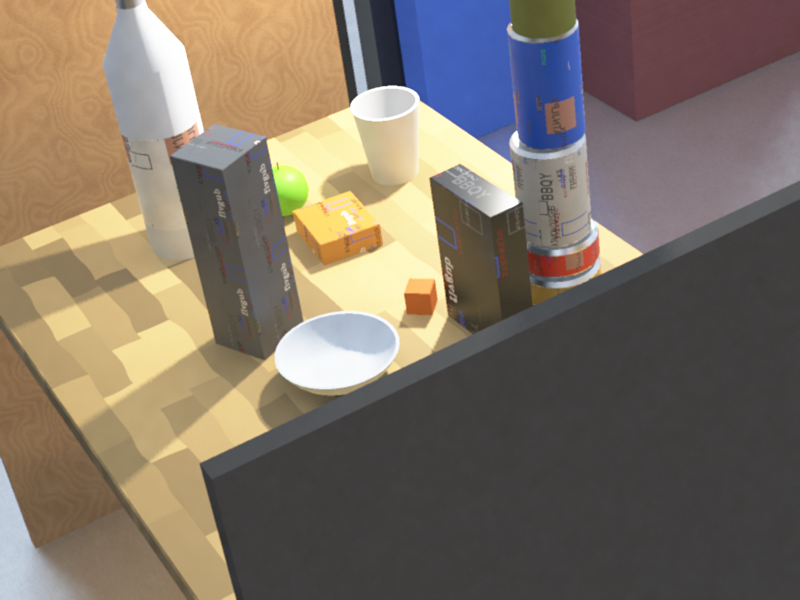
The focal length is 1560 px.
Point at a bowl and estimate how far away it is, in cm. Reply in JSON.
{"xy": [337, 352], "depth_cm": 157.4}
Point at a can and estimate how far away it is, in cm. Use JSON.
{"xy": [552, 193], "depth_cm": 151.6}
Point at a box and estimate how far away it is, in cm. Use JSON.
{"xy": [480, 249], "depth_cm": 148.3}
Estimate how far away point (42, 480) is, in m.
2.256
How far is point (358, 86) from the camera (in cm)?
336.1
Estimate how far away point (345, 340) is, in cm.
157.9
